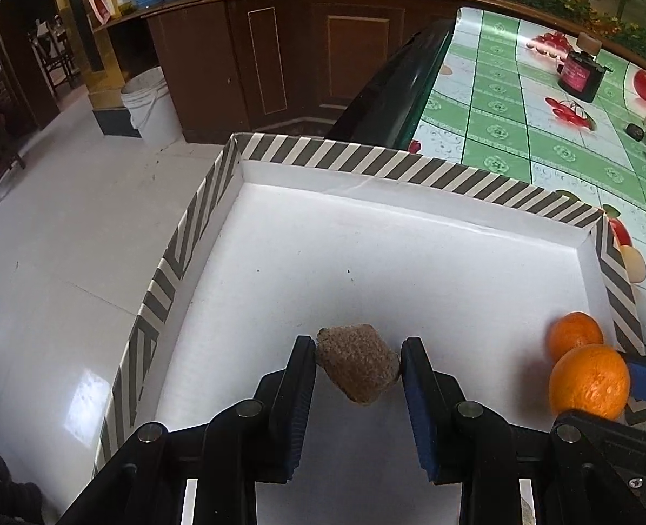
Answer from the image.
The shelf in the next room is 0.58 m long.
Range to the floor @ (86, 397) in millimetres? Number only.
853

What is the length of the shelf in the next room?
0.58 m

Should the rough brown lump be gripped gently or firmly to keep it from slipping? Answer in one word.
Firmly

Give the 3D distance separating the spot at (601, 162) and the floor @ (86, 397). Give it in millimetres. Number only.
1363

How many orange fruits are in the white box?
There are two orange fruits in the box.

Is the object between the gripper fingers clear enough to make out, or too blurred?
Clear enough to make out

